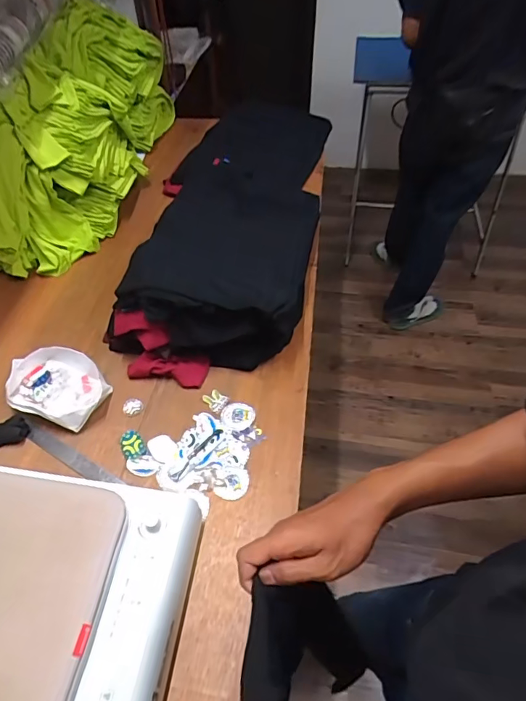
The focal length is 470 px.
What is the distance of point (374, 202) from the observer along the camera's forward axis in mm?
2535

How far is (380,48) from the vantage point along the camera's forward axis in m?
1.915

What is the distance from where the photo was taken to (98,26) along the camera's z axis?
1.261m

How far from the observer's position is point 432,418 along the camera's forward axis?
71.44 inches

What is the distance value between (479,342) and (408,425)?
0.597 m

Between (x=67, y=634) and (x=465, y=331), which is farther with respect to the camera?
(x=465, y=331)

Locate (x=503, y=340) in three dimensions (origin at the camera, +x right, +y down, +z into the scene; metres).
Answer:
(1.029, -0.040, 2.111)

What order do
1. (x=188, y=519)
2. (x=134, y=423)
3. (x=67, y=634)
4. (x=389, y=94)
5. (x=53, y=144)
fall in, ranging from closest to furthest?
(x=67, y=634) < (x=188, y=519) < (x=134, y=423) < (x=53, y=144) < (x=389, y=94)

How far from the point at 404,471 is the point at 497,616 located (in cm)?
12.7

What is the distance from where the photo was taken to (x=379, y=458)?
5.570 feet

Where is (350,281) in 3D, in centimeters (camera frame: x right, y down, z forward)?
(40.1, -32.1, 223.9)

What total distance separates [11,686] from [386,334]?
1827 mm

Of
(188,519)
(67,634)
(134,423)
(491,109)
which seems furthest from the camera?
(491,109)

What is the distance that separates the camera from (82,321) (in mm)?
1074

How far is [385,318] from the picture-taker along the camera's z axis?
2.137m

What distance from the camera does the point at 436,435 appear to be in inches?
69.56

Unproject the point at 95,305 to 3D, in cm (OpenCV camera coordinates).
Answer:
(-40.2, -10.8, 110.6)

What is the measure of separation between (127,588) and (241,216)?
33.64 inches

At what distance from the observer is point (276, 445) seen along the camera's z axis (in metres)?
0.852

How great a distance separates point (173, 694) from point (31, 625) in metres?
0.208

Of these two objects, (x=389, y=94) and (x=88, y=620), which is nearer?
(x=88, y=620)

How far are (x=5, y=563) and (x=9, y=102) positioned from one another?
953mm

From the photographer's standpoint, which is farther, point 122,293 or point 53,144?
point 53,144
